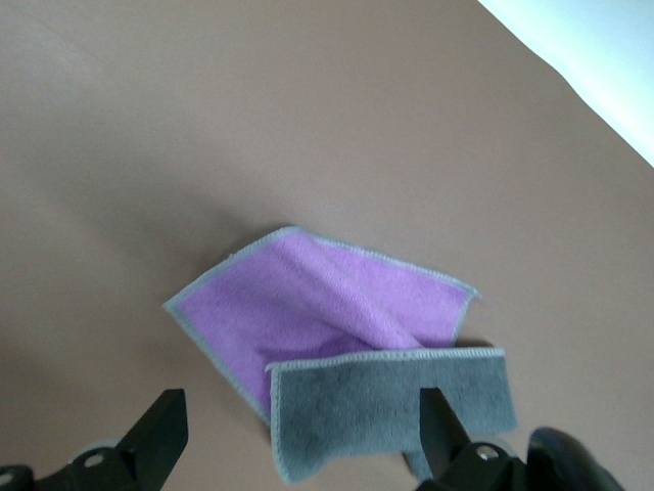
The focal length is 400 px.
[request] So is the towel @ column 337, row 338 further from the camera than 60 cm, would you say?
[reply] No
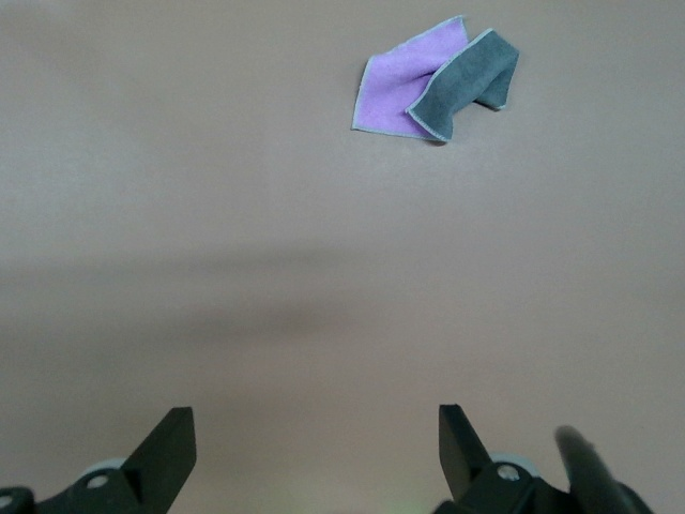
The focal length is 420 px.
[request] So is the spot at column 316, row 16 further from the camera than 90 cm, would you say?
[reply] No
